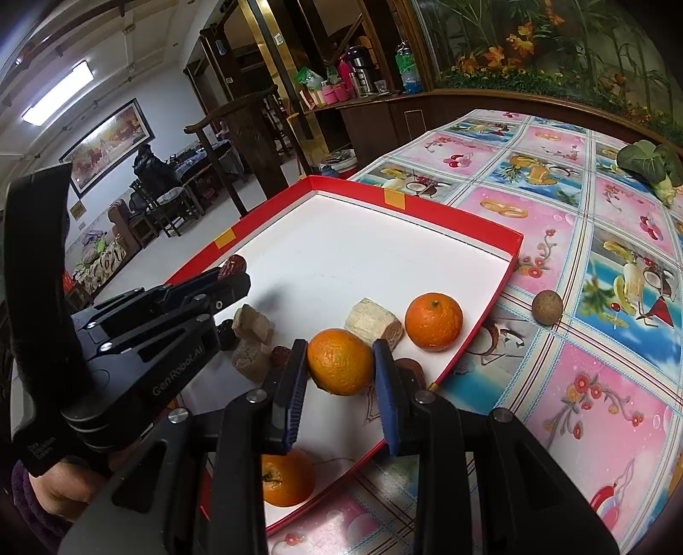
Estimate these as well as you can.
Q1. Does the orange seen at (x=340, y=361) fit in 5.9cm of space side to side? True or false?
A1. True.

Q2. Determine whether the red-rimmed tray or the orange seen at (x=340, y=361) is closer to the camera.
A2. orange

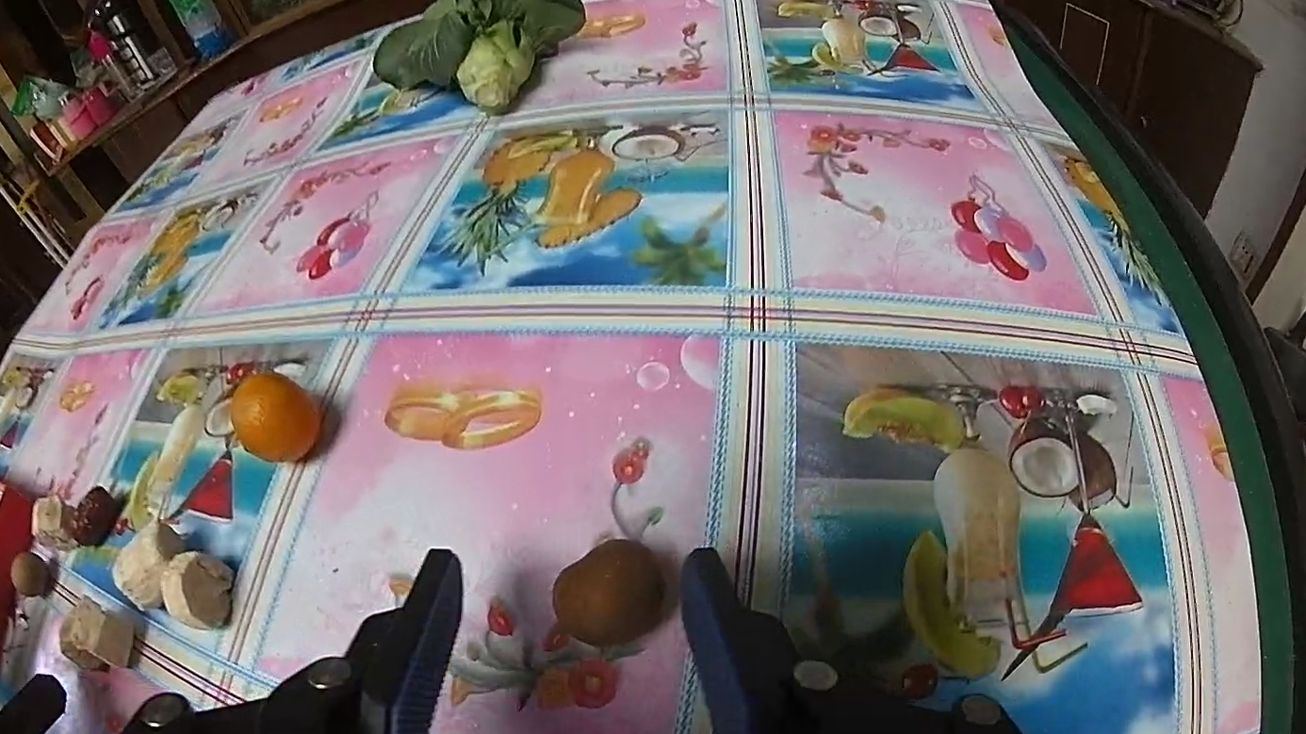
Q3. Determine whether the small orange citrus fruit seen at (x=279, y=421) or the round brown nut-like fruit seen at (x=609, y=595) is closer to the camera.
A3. round brown nut-like fruit

